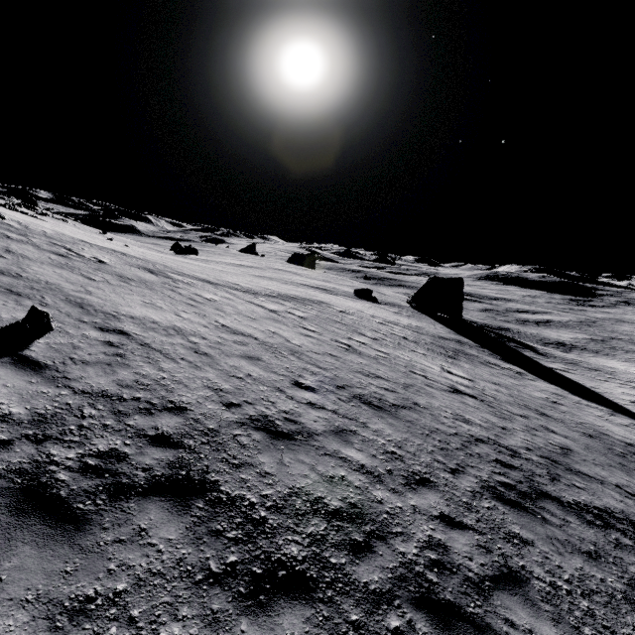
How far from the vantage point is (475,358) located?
2459 centimetres

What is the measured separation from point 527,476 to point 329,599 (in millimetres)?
7634

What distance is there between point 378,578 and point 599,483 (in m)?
10.0

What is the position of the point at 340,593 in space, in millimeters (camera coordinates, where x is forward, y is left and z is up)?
(4438, -326, -3862)

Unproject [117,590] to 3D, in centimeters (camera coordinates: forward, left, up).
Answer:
(370, 233, -318)

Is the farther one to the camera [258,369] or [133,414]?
[258,369]

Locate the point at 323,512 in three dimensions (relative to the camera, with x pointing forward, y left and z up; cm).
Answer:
(564, -11, -347)

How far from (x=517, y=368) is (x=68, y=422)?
29610 mm

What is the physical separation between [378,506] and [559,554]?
4.02m

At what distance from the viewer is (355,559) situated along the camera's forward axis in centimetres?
499

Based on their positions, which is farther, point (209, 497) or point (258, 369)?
point (258, 369)

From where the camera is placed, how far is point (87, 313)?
1002 cm

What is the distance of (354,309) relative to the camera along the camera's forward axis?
101ft

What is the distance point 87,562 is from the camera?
3865 millimetres

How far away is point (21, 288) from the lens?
32.7 ft

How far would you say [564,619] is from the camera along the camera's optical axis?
5164 millimetres

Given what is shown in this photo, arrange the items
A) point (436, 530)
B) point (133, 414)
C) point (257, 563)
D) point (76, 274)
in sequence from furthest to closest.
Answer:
point (76, 274)
point (133, 414)
point (436, 530)
point (257, 563)

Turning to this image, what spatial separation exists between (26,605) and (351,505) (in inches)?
181

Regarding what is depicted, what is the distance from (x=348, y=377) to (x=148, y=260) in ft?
58.9

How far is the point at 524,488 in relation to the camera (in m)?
8.48

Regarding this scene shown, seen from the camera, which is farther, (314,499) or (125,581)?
(314,499)

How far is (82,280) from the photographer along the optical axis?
1261 centimetres

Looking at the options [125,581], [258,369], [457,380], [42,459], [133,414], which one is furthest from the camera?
[457,380]
